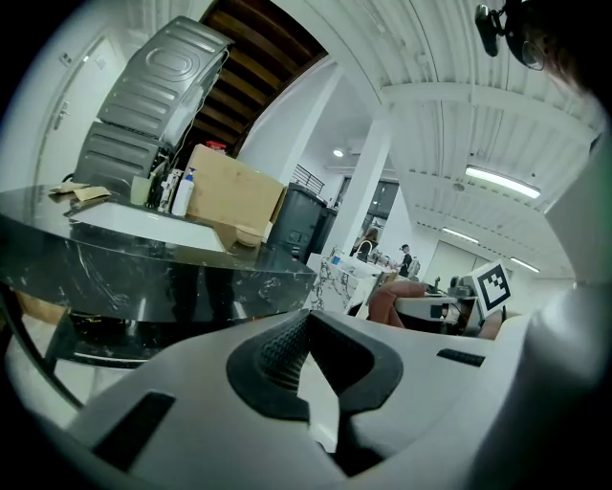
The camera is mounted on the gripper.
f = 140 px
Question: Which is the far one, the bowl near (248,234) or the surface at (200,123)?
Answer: Farther: the surface at (200,123)

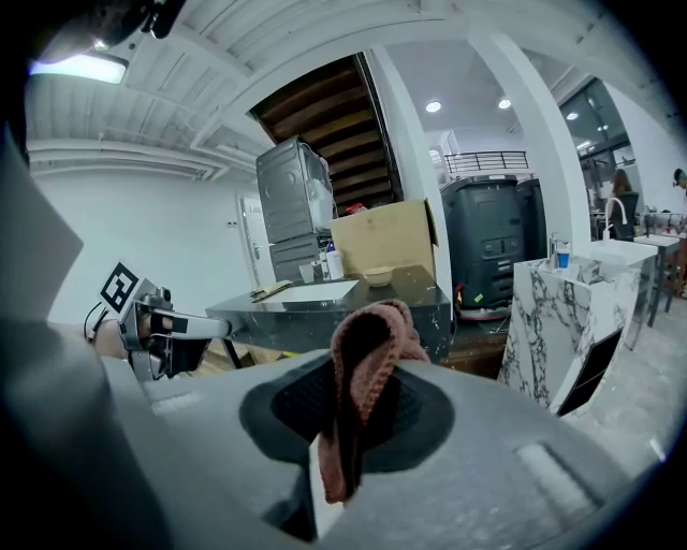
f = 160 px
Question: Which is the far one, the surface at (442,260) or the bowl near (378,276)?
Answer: Farther: the surface at (442,260)

